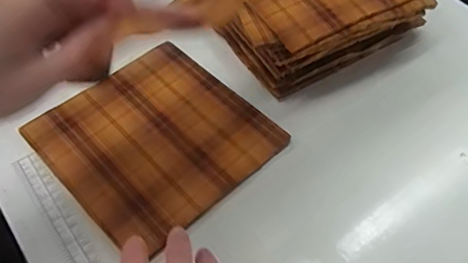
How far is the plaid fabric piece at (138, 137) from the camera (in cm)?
47.1
